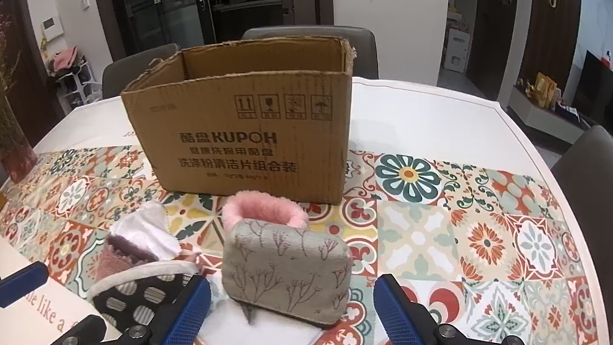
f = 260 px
If the robot picked up the white cloth at pixel [145, 226], would it need to carry it left or right to reach the pouch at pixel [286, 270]?
A) right B) left
Answer: A) right
Do you think the pouch is too wide for the gripper fingers if they open to 20cm?
A) No B) Yes
Answer: A) No
Taking the pouch as the starting point, is the cardboard box at pixel [227, 117] up or down in the frame?
A) up B) down
Answer: A) up
To put the white cloth at pixel [145, 226] at the cardboard box at pixel [227, 117], which way in the frame must it move? Select up or down.
A) down B) up
Answer: B) up
